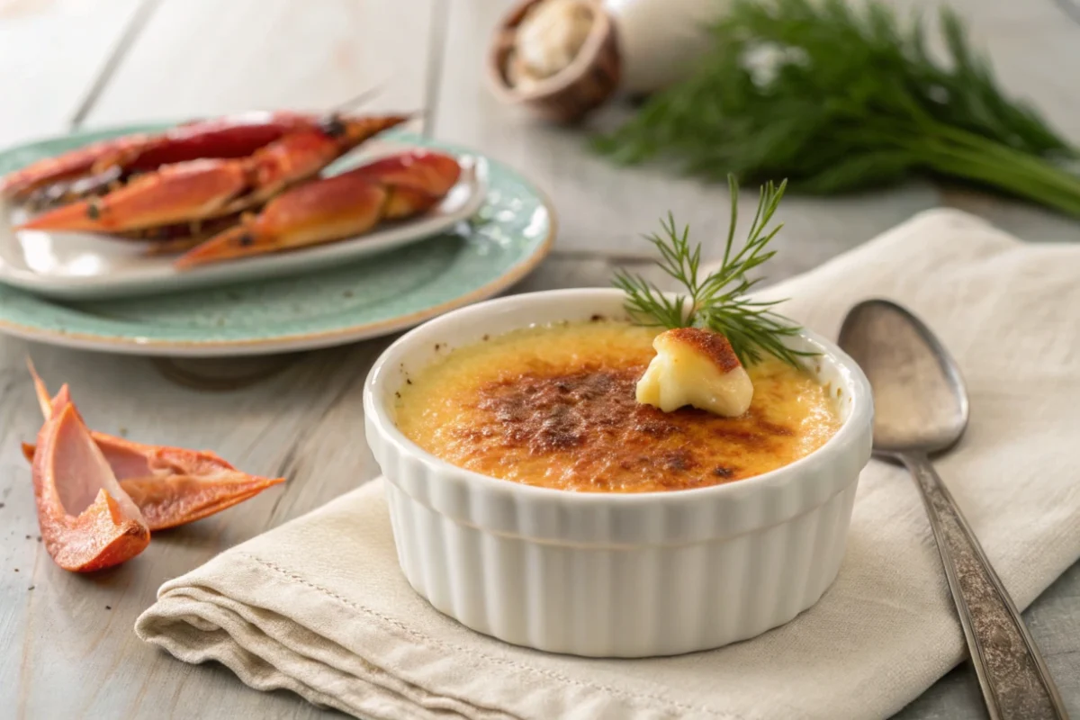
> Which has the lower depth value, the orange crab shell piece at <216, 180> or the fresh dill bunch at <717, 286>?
the fresh dill bunch
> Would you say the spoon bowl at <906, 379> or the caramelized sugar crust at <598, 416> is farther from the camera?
the spoon bowl
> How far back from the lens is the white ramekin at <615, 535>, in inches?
roughly 13 inches
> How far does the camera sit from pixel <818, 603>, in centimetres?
roughly 36 centimetres
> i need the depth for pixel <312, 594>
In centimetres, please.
roughly 35 centimetres
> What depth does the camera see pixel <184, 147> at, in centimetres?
roughly 53 centimetres
